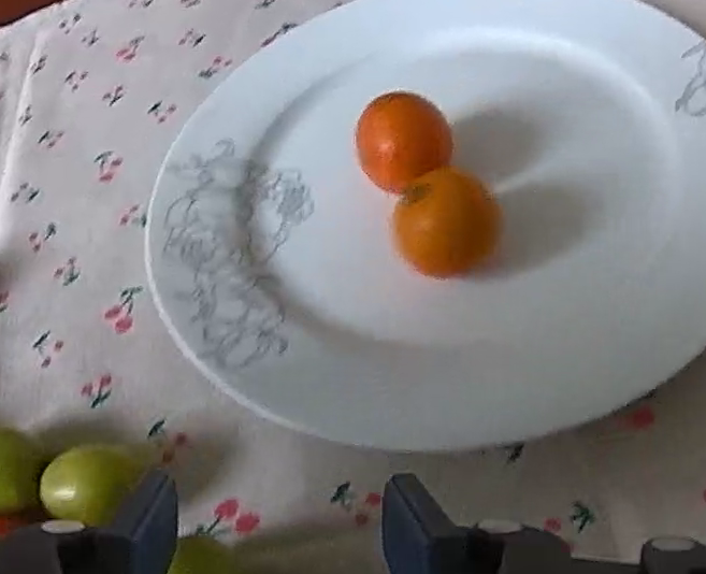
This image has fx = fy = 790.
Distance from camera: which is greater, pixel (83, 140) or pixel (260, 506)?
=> Pixel (83, 140)
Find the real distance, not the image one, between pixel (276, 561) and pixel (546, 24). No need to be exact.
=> About 214 mm
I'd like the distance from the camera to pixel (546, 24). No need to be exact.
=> About 287 mm
